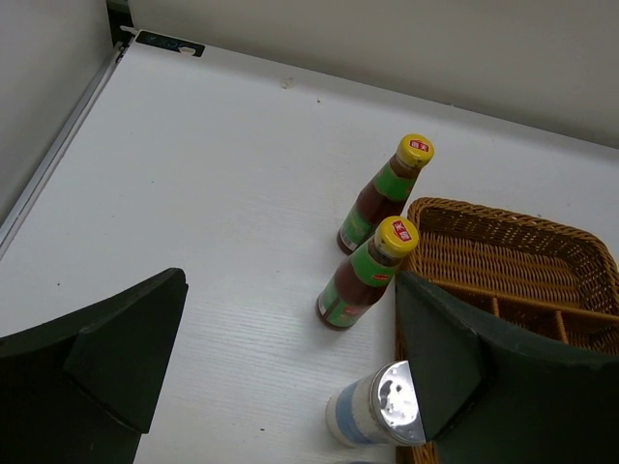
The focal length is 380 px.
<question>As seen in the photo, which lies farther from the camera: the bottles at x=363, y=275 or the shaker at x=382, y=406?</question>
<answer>bottles</answer>
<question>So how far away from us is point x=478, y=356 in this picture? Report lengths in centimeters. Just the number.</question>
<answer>7.8</answer>
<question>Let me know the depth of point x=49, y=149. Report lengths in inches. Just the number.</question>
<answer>20.7</answer>
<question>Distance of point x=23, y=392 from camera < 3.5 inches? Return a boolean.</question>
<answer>True</answer>
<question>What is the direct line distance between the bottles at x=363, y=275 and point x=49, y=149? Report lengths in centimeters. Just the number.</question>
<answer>47.6</answer>
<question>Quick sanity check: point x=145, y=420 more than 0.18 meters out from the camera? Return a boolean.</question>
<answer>False</answer>
